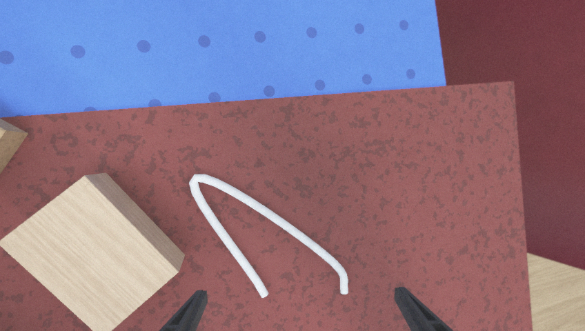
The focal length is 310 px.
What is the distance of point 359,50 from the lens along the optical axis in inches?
9.01

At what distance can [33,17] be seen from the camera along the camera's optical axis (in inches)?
7.14

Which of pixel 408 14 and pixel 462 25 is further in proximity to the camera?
pixel 462 25

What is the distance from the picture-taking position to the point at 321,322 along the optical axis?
0.737 ft

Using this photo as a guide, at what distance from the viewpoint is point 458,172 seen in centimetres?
24.9

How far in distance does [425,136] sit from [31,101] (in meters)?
0.265

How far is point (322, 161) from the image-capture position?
222 millimetres

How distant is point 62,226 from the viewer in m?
0.157

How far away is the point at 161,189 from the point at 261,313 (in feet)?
0.357

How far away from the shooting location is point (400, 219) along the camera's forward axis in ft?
0.780

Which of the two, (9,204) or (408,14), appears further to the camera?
(408,14)

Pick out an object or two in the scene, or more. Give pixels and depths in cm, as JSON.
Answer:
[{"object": "block", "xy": [95, 252], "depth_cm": 16.1}]

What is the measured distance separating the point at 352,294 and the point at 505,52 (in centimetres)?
56.5

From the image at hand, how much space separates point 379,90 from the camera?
23.1 centimetres

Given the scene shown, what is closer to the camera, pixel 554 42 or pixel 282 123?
pixel 282 123

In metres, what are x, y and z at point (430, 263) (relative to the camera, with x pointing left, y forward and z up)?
(-0.109, 0.244, -0.077)

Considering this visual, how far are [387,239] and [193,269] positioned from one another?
142 mm

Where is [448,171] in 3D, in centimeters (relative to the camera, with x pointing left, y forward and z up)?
(-12.5, 24.7, -0.5)
